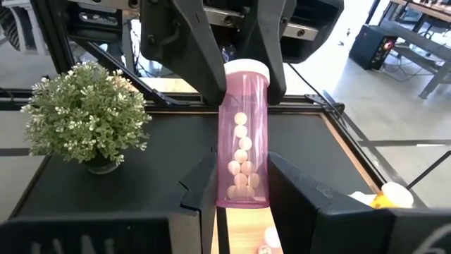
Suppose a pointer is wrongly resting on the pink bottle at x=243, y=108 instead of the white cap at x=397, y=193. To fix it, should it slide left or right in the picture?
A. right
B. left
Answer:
A.
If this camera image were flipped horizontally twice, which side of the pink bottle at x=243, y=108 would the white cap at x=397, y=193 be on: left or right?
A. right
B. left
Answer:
A.
